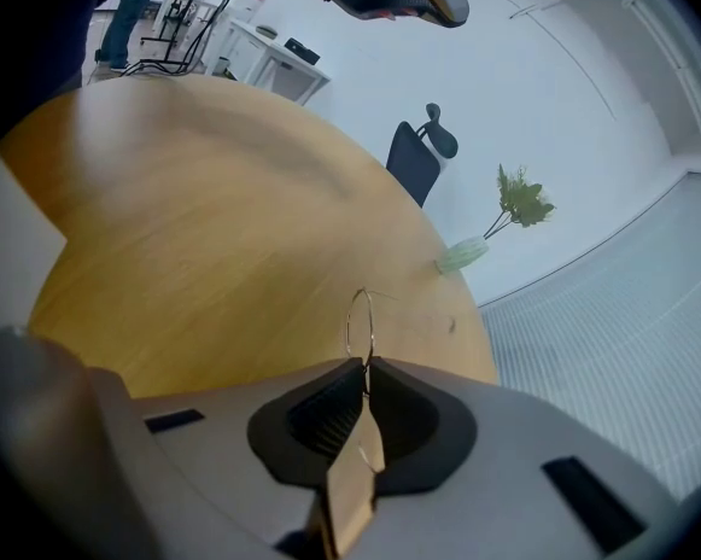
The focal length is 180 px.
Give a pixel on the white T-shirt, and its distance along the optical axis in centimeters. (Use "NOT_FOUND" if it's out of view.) NOT_FOUND
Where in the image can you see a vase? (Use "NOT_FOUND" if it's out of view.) (x=465, y=254)
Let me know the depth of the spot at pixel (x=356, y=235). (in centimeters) around 24.3 cm
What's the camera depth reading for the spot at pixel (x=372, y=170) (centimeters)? around 42.3 cm
